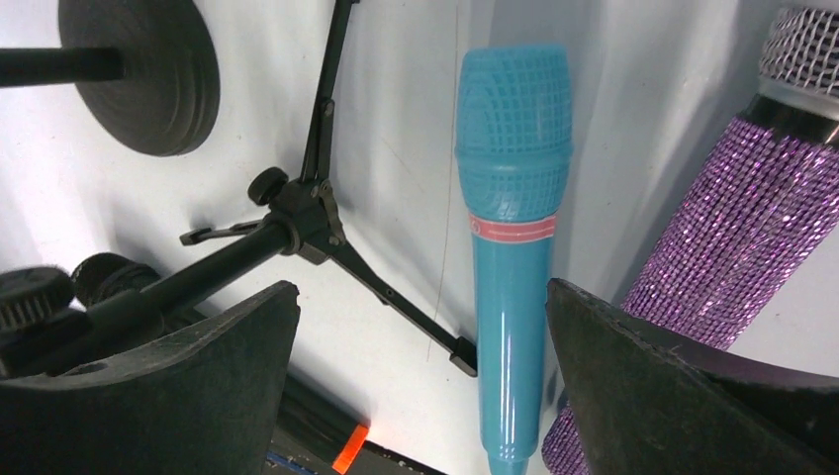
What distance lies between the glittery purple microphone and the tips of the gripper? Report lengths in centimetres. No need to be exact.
11

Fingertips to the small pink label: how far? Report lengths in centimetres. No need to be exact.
4

